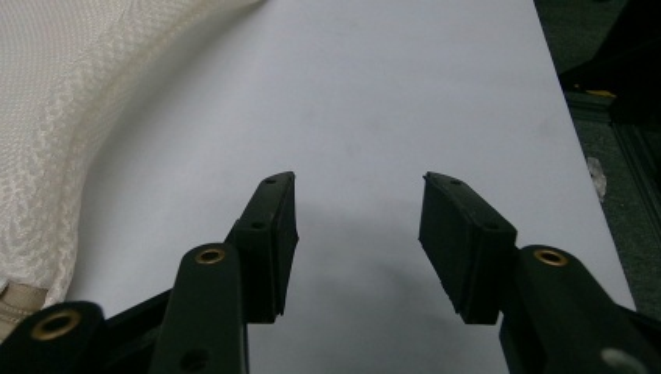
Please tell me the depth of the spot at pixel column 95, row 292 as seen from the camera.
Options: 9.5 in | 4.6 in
4.6 in
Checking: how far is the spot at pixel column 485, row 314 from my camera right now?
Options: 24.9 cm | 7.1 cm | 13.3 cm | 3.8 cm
7.1 cm
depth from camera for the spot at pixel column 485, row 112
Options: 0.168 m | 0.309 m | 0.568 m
0.168 m
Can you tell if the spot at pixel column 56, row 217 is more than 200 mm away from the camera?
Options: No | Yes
No
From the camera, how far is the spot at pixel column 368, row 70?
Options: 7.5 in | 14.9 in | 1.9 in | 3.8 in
7.5 in
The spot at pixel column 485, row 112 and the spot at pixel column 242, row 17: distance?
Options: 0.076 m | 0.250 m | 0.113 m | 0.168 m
0.168 m
